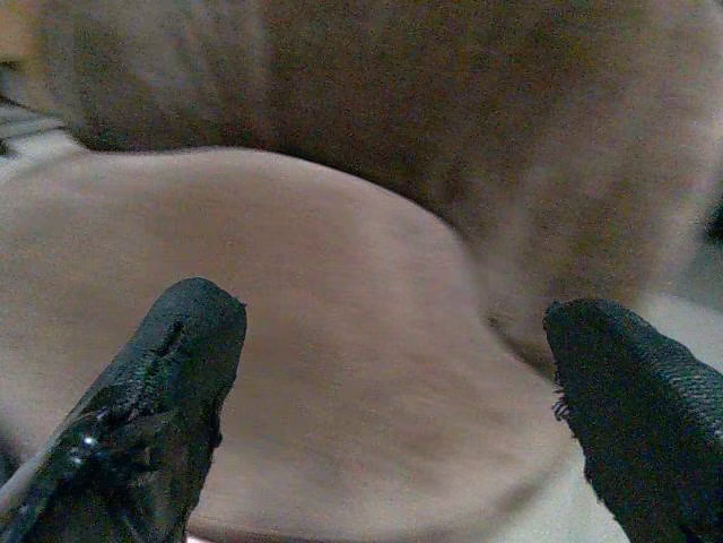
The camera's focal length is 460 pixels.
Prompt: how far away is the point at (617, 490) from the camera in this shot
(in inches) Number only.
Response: 3.1

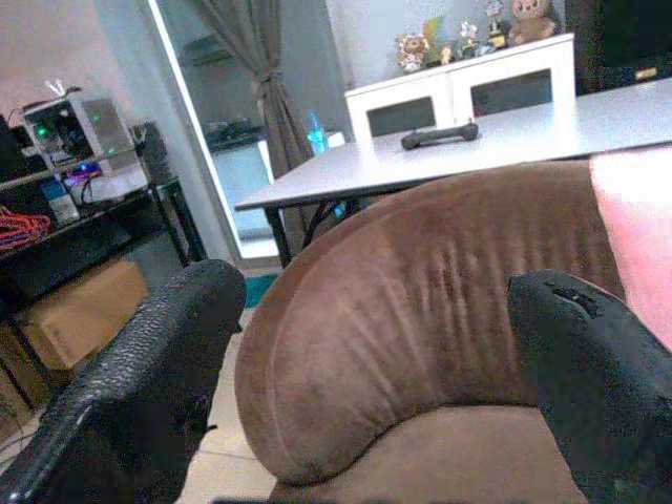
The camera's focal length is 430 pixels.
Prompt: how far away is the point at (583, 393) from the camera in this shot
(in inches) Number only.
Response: 2.7

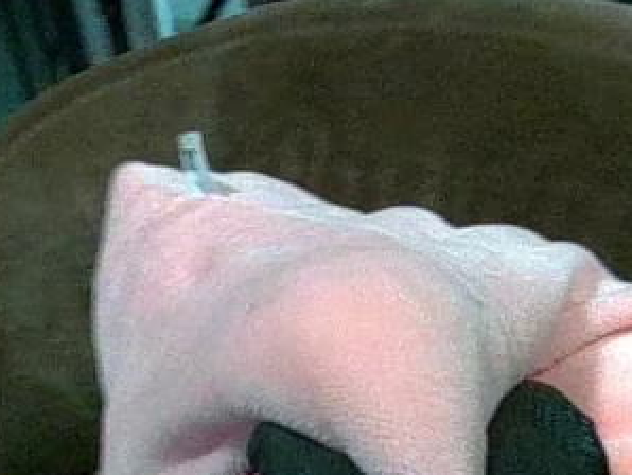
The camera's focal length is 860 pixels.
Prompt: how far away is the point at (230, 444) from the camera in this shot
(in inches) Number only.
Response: 3.6

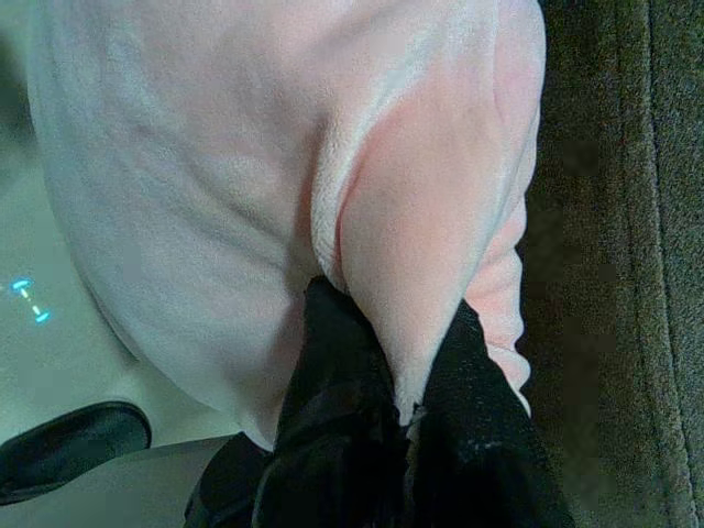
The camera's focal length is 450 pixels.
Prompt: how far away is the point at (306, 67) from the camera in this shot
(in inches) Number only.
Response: 2.9

